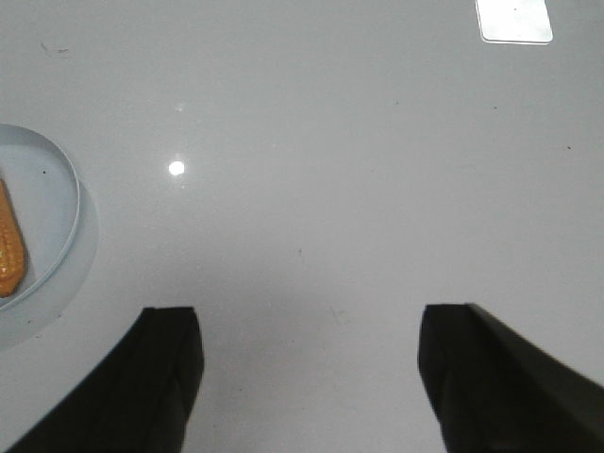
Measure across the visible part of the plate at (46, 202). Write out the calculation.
True size ≈ 14.0 cm
Edge pixels: (40, 134), (40, 286)
Size in the image = 286 - 134 = 152 px
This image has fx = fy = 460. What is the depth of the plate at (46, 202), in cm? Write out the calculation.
Depth = focal length * true size / size in the image = 460 * 14.0 / 152 = 42.4 cm
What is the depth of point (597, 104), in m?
0.471
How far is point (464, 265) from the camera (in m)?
0.398
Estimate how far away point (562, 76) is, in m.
0.485
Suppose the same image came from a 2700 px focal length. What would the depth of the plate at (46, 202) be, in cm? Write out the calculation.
Depth = focal length * true size / size in the image = 2700 * 14.0 / 152 = 248.7 cm
